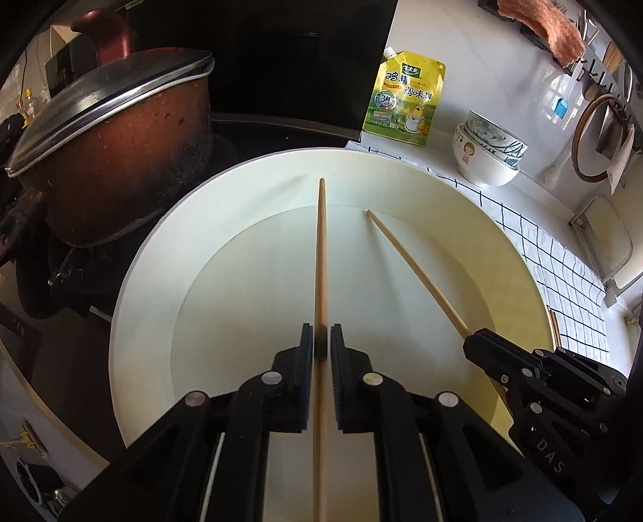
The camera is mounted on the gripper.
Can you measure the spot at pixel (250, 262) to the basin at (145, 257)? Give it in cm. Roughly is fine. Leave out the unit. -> 8
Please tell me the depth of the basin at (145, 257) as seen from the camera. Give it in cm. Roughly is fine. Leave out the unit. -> 11
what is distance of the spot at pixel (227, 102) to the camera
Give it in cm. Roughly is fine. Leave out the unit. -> 32
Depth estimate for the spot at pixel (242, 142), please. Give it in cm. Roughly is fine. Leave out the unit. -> 31
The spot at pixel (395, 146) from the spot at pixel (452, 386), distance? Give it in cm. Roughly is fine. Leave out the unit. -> 37
